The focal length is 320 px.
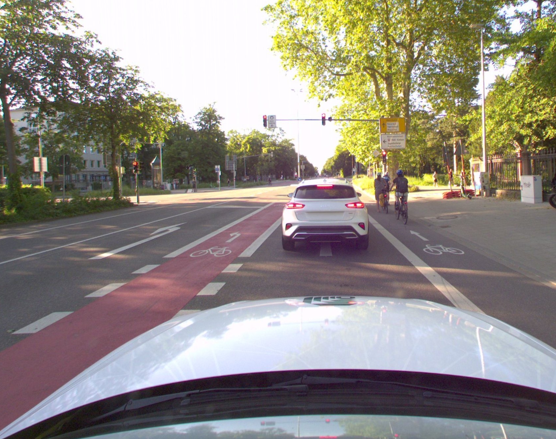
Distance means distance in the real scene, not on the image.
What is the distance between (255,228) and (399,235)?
13.9 feet

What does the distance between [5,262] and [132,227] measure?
164 inches

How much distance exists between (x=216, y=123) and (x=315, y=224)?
65.8 m

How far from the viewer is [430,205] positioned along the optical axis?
13.8 metres

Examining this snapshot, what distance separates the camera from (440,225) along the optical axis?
30.4 feet

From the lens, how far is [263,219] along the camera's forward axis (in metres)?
11.9

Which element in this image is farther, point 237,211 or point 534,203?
point 237,211

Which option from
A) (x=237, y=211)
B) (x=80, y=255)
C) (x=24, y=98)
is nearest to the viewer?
(x=80, y=255)

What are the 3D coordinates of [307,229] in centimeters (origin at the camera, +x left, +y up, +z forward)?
(-62, -18, 642)

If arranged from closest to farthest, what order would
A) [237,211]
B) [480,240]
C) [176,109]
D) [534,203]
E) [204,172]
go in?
1. [480,240]
2. [534,203]
3. [237,211]
4. [176,109]
5. [204,172]

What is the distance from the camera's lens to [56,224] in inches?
566

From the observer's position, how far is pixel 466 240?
7099 mm

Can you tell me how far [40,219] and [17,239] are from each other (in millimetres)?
6592

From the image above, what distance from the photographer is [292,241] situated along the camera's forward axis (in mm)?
6497

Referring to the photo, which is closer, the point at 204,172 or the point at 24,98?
the point at 24,98

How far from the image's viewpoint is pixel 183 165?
61.6 meters

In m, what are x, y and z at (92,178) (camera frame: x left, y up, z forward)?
(41.37, 9.79, 79.13)

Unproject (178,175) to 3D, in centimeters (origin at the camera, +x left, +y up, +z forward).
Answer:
(1793, 835, 6212)

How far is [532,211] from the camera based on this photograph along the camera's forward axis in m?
9.15

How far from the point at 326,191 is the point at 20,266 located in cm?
575

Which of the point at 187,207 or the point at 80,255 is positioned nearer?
the point at 80,255

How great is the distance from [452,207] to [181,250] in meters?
10.5

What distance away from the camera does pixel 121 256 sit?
7.18 m
